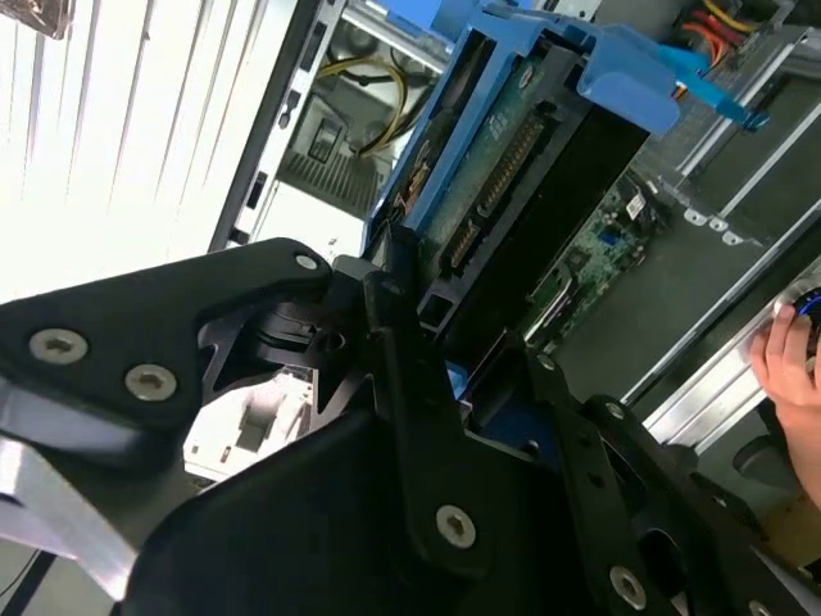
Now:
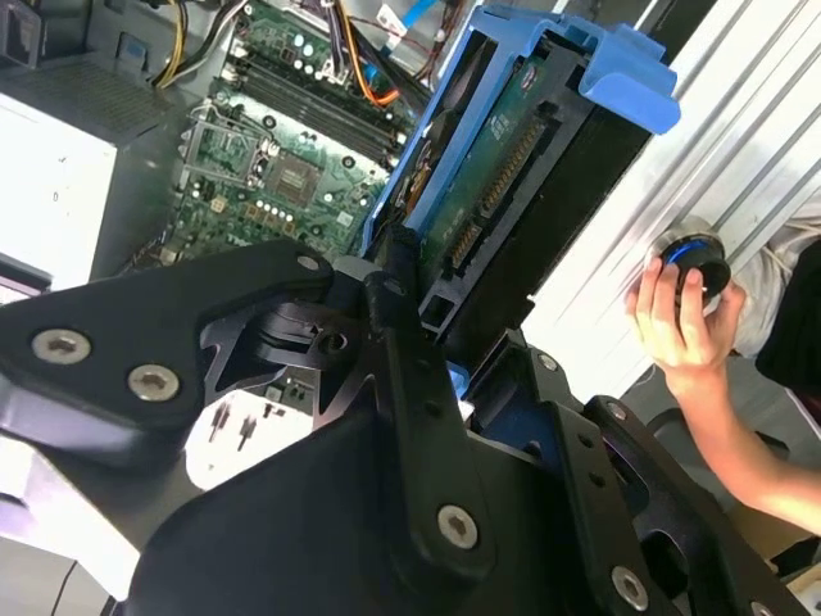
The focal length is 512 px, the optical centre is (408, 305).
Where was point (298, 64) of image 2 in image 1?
hidden
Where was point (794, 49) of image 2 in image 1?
out of view
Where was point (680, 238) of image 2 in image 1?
[811, 289]
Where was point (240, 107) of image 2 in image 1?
hidden
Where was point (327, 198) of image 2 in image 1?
hidden
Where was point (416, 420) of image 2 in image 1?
on the gripper
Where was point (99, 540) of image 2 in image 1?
on the gripper
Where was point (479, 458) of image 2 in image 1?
on the gripper
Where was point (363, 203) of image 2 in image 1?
hidden
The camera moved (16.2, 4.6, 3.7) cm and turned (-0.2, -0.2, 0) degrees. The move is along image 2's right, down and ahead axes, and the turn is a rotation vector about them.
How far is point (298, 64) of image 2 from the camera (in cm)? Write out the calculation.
Match in image 1: hidden, so can't triangulate
Depth ≈ 39.8 cm
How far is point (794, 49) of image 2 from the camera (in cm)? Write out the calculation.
Match in image 1: out of view, so can't triangulate
Depth ≈ 41.8 cm
